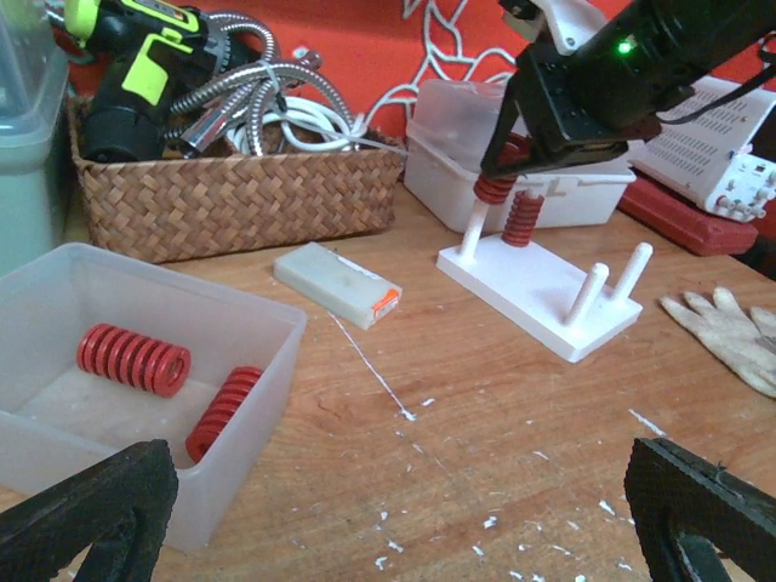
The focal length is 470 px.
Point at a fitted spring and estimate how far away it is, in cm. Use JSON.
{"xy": [524, 215], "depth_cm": 47.1}
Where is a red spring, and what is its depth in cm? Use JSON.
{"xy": [125, 357], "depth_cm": 25.8}
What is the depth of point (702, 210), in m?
0.605
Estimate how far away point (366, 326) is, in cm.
35.7
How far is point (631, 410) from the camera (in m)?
0.339
